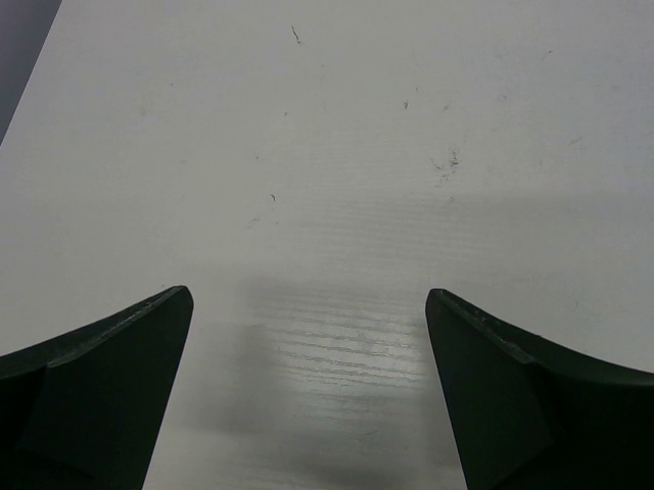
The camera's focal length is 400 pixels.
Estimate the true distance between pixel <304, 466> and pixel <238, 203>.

5.2 inches.

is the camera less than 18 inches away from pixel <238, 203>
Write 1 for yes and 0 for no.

1

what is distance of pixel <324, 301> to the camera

7.5 inches.

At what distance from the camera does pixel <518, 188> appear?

7.6 inches.

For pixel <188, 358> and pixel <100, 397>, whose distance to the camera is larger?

Pixel <188, 358>.

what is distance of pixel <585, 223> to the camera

7.2 inches.

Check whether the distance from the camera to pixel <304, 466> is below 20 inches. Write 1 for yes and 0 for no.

1

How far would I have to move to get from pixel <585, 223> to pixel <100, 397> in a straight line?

7.9 inches.

